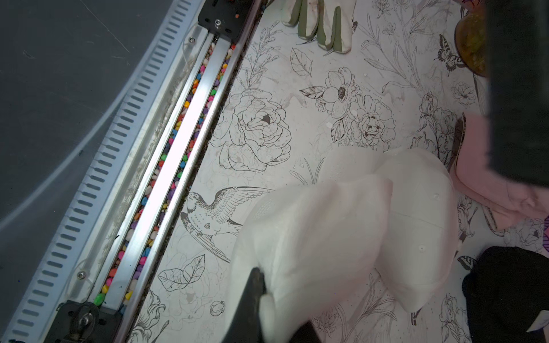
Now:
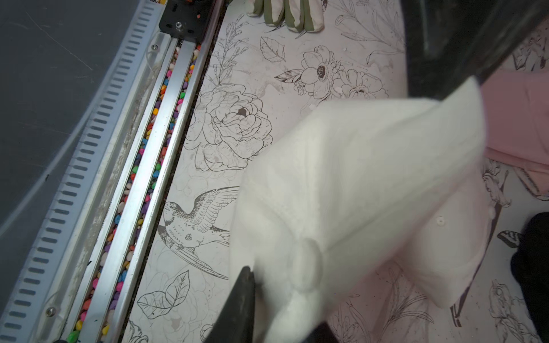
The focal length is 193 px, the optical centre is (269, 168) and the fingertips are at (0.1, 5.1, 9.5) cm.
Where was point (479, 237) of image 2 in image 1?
[447, 265]
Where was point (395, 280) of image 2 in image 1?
[373, 284]
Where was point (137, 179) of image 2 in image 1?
[165, 167]
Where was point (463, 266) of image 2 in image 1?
[431, 284]
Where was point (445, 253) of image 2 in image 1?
[420, 273]
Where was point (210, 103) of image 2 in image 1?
[239, 106]
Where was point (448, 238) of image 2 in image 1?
[424, 262]
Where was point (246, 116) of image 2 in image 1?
[270, 124]
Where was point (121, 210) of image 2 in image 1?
[148, 193]
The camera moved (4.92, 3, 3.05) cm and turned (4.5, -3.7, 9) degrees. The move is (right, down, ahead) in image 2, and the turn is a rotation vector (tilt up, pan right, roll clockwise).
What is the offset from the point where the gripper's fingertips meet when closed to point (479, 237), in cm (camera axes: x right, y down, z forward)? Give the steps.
Match in image 1: (447, 265)
Lens distortion: small, but non-square pixels can throw off triangulation
Estimated depth ≈ 18.3 cm
Right of the camera ≈ 20.0 cm
Down from the camera ≈ 6.2 cm
Offset = (right, down, depth) - fingertips = (20.0, 6.2, 18.3) - (0.1, 5.1, 9.5) = (19.9, 1.1, 8.8) cm
If I closed now, would that point be between the fingertips? no
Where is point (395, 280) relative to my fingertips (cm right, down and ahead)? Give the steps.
Match in image 1: (373, 284)
Lens distortion: small, but non-square pixels can throw off triangulation
Estimated depth ≈ 27.0 cm
Right of the camera ≈ 17.7 cm
Down from the camera ≈ 14.7 cm
Offset = (right, down, depth) - fingertips = (17.7, 14.7, 27.0) - (0.1, 5.1, 9.5) = (17.6, 9.6, 17.5) cm
If I closed now, would that point be between the fingertips? no
